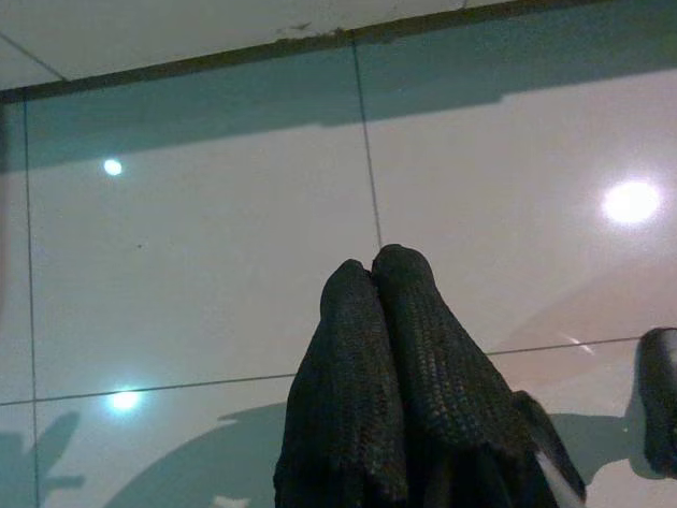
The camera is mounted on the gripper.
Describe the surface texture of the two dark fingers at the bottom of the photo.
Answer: They have a ribbed, knitted-looking texture.
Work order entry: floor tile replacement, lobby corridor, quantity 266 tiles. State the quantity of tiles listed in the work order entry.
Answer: The work order lists 266 tiles.
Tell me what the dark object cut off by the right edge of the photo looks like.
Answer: It is a smooth, dark, rounded object, only partly in view.
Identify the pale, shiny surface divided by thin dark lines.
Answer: A tiled floor
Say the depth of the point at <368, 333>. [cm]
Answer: 6.7
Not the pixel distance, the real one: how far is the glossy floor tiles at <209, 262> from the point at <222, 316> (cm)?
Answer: 8.4
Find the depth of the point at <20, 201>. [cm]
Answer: 72.4
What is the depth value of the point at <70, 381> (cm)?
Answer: 68.1
